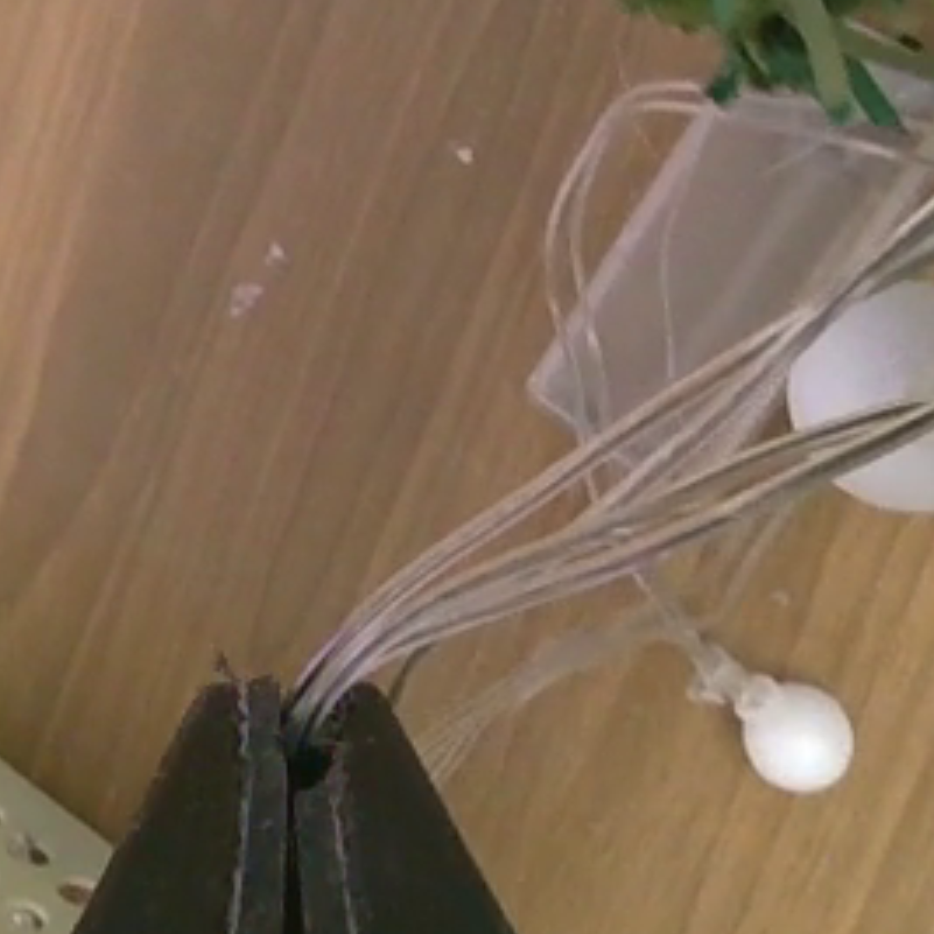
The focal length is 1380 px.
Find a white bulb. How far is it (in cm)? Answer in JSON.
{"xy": [795, 722], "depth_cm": 20.9}
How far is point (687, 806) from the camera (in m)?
0.221
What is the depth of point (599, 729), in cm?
23.0
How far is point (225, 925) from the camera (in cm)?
6.3
